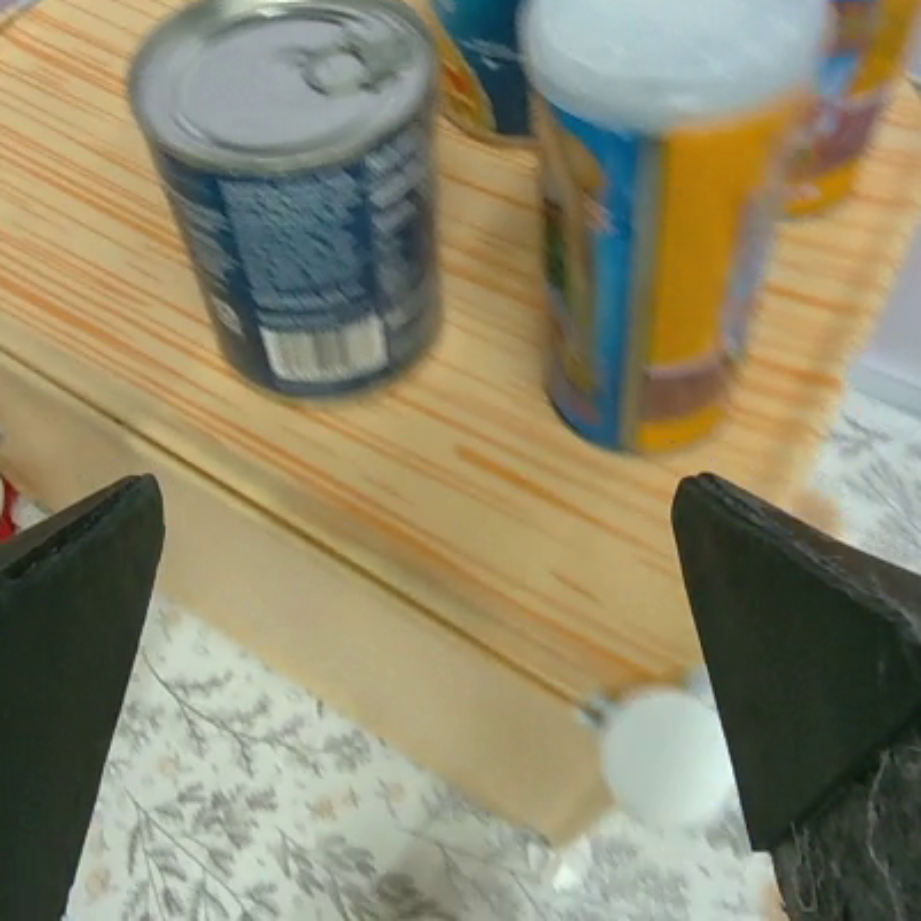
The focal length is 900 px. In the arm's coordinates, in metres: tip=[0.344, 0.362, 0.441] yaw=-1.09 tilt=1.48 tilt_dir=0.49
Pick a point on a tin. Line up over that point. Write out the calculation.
Tin: at (285, 93)
Where the gripper would land: (440, 846)
Offset right in the picture ~ -0.038 m
Offset up in the picture ~ 0.131 m
Picture right, in the arm's axes = (cos(yaw), sin(yaw)) = (cos(-1.09), sin(-1.09)) = (0.462, -0.887)
Picture up, in the arm's axes = (-sin(yaw), cos(yaw)) = (0.887, 0.462)
Move = offset right * picture right + offset up * picture up = -0.038 * (0.462, -0.887) + 0.131 * (0.887, 0.462) = (0.099, 0.094) m
New position = tip + move = (0.344, 0.362) + (0.099, 0.094) = (0.443, 0.456) m
Length of the move = sqrt(0.099**2 + 0.094**2) = 0.137 m
Lined up before moving (within 0.02 m)? 0.137 >= 0.02, so no
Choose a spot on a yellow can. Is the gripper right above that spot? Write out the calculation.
Yellow can: at (674, 99)
Where the gripper would land: (440, 846)
Offset right in the picture ~ 0.051 m
Offset up in the picture ~ 0.080 m
Picture right, in the arm's axes = (cos(yaw), sin(yaw)) = (cos(-1.09), sin(-1.09)) = (0.462, -0.887)
Picture up, in the arm's axes = (-sin(yaw), cos(yaw)) = (0.887, 0.462)
Move = offset right * picture right + offset up * picture up = 0.051 * (0.462, -0.887) + 0.080 * (0.887, 0.462) = (0.095, -0.008) m
New position = tip + move = (0.344, 0.362) + (0.095, -0.008) = (0.439, 0.354) m
Length of the move = sqrt(0.095**2 + (-0.008)**2) = 0.095 m
Lined up (within 0.02 m)? 0.095 >= 0.02, so no
